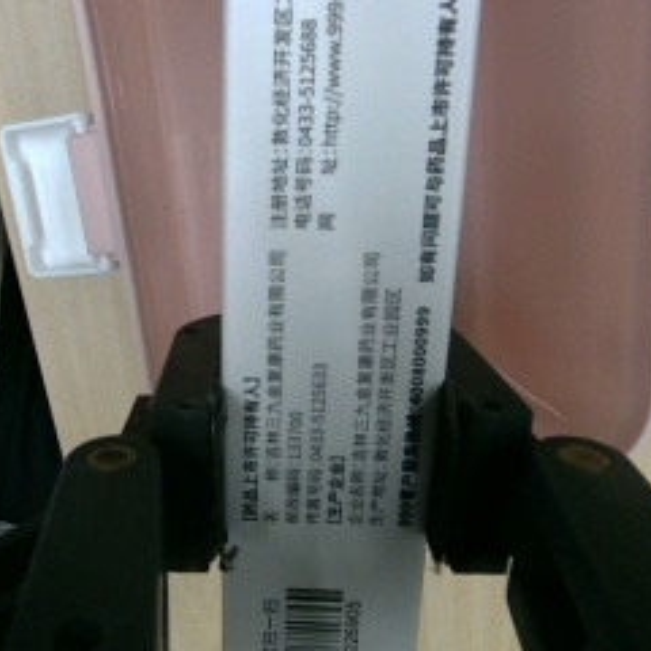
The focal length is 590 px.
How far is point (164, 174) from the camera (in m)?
0.28
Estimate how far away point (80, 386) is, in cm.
30.5
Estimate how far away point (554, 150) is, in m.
0.22
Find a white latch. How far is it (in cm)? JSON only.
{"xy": [50, 147], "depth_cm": 17.5}
